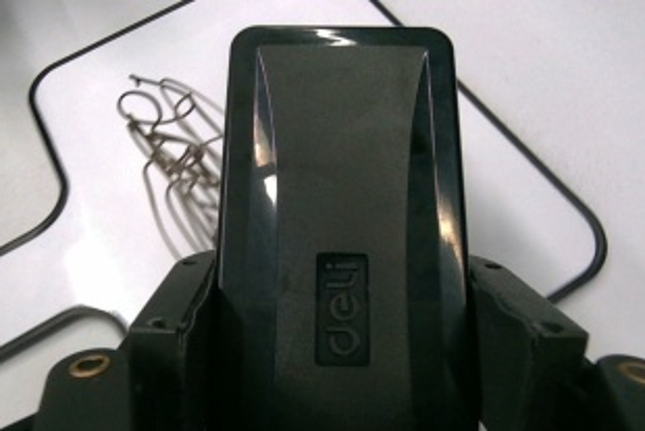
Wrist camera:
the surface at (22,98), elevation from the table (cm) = 0
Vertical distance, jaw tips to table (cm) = 5
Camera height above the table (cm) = 15
